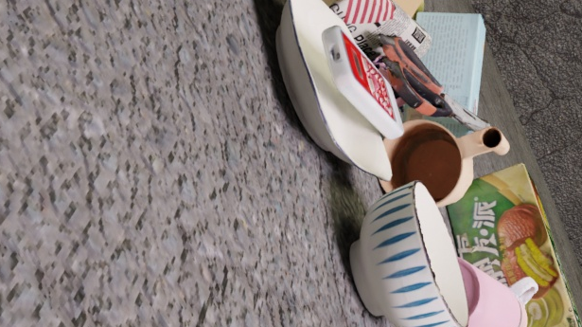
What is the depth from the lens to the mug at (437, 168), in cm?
86.0
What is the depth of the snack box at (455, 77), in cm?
97.6
